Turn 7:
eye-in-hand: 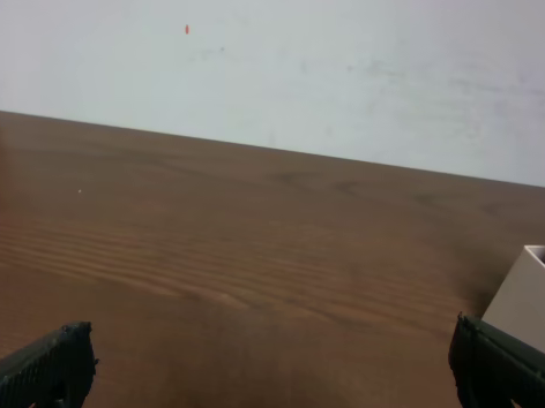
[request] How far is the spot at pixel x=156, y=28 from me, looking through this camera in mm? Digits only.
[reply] 552
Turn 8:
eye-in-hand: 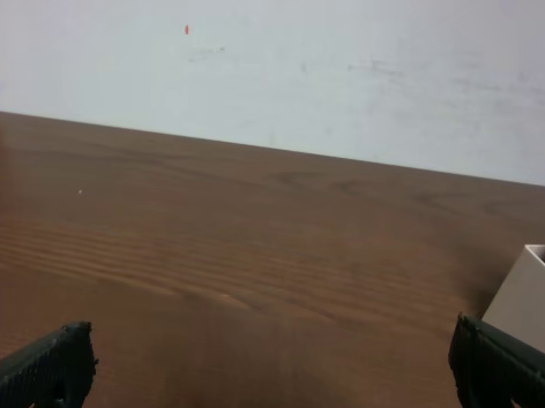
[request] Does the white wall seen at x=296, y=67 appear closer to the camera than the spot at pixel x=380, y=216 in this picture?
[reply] Nope.
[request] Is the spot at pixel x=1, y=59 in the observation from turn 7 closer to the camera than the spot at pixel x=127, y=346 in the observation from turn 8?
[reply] Nope.
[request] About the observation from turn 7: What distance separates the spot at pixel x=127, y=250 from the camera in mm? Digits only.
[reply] 372
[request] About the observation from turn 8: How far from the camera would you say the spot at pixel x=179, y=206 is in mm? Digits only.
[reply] 450
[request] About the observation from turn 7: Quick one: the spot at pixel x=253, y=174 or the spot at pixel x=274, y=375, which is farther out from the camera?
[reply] spot at pixel x=253, y=174
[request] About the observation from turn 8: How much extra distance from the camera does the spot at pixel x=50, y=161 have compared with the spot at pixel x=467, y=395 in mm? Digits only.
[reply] 425
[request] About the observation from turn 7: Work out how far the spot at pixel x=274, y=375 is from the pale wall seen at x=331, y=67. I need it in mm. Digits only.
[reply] 436
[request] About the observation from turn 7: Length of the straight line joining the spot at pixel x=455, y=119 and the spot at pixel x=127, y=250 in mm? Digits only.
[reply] 494
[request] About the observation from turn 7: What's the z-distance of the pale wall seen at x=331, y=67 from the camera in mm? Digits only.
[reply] 550
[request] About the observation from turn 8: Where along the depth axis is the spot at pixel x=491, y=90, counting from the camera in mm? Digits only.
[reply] 539
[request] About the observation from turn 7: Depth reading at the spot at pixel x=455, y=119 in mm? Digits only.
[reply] 566
